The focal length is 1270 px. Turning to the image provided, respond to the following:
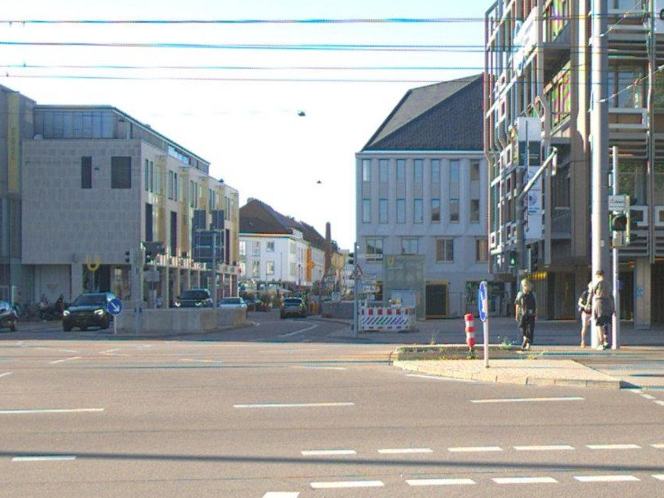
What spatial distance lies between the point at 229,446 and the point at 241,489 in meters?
2.30

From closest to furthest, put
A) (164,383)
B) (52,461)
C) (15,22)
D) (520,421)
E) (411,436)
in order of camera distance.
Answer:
(52,461) → (411,436) → (520,421) → (164,383) → (15,22)

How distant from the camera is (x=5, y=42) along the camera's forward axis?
78.0 ft

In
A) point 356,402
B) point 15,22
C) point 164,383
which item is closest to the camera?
point 356,402

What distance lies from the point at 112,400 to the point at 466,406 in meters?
4.47

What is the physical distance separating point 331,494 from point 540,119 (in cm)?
4778

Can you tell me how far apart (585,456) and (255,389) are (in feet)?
23.6

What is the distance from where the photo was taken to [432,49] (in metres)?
23.4

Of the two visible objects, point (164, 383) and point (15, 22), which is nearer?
point (164, 383)

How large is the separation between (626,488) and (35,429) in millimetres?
6635

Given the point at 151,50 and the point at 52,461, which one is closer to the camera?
the point at 52,461

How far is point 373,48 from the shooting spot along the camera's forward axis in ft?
76.9

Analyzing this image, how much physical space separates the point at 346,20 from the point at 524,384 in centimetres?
1113

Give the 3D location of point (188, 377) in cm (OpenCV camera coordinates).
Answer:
(-219, 188, 1990)

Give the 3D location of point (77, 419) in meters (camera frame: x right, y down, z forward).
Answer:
(-2.77, 1.79, 14.29)

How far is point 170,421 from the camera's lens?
1396 centimetres

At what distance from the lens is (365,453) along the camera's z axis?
1142cm

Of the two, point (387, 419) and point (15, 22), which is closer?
point (387, 419)

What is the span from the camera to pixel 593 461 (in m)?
10.8

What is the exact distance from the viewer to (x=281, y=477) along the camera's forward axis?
33.2 ft

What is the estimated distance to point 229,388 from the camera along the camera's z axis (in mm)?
17572

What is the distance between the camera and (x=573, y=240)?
5521 centimetres

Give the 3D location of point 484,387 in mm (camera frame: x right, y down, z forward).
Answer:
(2113, 1827, 17521)
